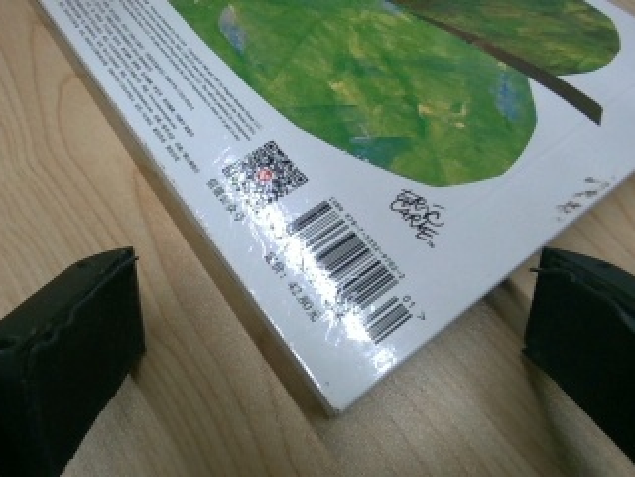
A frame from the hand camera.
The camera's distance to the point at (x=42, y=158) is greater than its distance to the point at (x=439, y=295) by 0.023 m.
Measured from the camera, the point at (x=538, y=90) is 0.118 m away.
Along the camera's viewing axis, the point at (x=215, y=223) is 0.101 m out.
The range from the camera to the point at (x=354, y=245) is 0.088 m.
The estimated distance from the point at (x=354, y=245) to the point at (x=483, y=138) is 0.050 m.
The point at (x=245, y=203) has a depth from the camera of 0.103 m.
